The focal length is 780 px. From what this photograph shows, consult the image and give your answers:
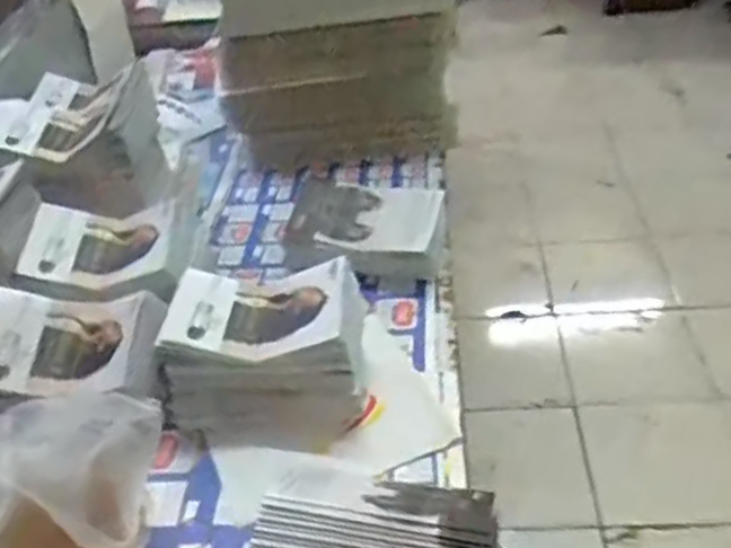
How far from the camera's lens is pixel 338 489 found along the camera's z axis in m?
0.646

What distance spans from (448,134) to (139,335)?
63.3cm

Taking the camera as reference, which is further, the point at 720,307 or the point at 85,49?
the point at 720,307

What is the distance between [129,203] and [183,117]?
48.0 cm

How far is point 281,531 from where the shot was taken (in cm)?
59.1

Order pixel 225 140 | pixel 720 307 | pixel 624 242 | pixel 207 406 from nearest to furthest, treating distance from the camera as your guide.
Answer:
pixel 207 406 < pixel 225 140 < pixel 720 307 < pixel 624 242

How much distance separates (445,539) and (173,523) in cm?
26.6

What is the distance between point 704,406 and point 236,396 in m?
1.214

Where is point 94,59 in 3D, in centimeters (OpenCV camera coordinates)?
(-55.8, -44.2, 160.0)

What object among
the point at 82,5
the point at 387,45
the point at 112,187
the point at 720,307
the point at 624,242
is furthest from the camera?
the point at 624,242

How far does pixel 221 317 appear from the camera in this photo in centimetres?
75.3

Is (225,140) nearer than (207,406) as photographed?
No

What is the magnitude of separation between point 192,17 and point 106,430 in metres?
1.194

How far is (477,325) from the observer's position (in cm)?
191.5

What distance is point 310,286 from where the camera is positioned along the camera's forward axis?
2.466 ft

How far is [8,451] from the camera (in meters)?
0.534

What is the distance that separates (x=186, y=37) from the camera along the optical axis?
1.660 m

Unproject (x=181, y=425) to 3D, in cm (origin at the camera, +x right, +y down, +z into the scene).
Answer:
(-17.9, 14.7, 75.6)

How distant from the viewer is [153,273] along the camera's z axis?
817 mm

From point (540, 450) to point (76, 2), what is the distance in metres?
1.301

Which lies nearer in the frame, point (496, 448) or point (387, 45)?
point (387, 45)

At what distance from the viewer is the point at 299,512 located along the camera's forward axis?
60.2 cm

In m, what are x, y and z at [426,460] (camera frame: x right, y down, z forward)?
(0.056, 0.171, 0.712)
